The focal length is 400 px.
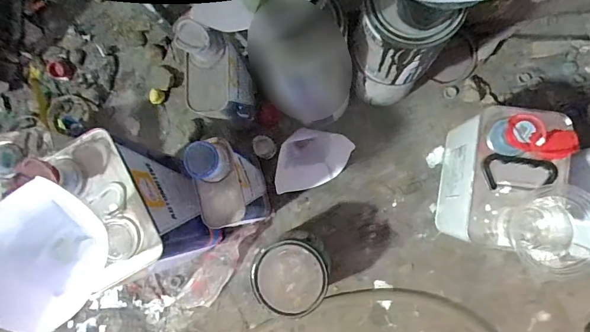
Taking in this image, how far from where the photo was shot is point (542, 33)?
64.9 cm

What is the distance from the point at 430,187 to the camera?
657mm

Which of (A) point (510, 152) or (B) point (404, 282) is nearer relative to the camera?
(A) point (510, 152)

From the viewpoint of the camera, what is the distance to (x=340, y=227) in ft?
2.222

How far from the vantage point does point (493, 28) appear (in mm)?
634

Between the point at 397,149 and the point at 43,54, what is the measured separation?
65.8 cm

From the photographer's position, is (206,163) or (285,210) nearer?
(206,163)

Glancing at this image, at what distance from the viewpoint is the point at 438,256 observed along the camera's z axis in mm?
653

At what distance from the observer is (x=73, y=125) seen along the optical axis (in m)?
0.733

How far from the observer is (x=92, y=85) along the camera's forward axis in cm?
74.1

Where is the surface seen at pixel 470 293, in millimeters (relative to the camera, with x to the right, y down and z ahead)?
(286, 207, 652)

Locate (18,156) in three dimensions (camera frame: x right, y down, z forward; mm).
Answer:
(-400, -13, 578)

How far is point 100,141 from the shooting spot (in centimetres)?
46.2

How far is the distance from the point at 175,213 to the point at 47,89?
436 mm

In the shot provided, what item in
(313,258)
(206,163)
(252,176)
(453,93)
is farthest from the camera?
(453,93)

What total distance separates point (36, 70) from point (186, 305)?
511mm

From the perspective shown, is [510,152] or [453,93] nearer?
[510,152]

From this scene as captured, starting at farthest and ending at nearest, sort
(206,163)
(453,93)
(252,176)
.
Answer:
(453,93)
(252,176)
(206,163)

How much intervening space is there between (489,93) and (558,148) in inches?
8.14

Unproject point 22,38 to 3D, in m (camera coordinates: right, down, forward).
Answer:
(-0.504, -0.235, 0.739)

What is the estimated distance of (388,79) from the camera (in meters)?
0.522

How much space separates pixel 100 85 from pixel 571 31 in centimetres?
81.6
